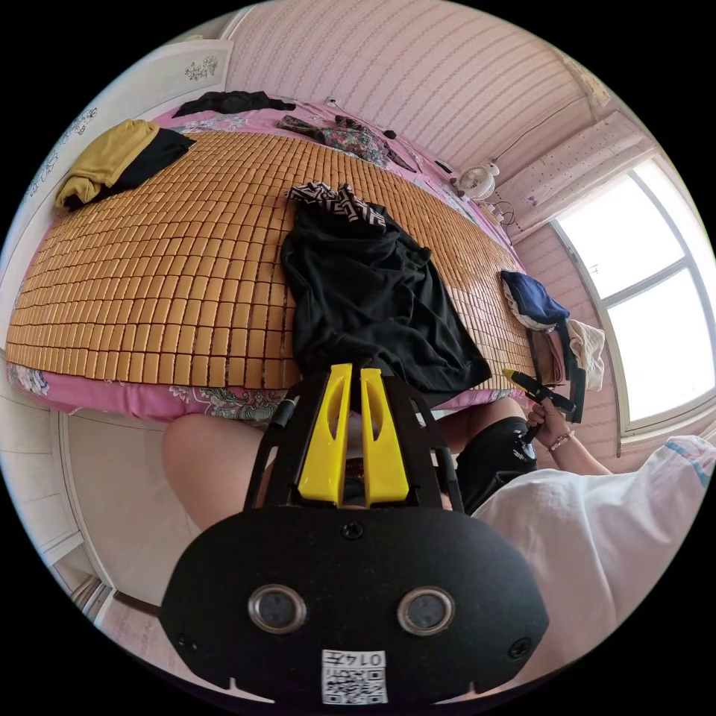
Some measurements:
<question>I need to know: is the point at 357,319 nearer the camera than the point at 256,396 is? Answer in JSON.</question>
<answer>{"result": false}</answer>
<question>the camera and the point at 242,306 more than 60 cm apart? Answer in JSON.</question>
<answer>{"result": false}</answer>
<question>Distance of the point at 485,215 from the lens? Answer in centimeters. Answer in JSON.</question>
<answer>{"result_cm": 103.2}</answer>
